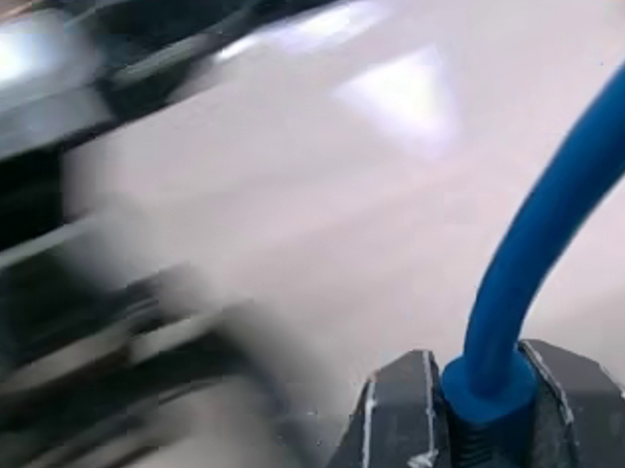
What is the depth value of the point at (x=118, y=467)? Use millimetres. 199
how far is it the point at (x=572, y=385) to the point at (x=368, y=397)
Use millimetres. 22
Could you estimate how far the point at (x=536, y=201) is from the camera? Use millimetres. 68
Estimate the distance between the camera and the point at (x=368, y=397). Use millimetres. 83
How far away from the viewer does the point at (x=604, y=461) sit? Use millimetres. 66
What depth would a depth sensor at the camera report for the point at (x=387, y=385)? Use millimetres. 84
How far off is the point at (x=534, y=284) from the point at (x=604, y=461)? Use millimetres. 17
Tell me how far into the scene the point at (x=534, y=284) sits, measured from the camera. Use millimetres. 72
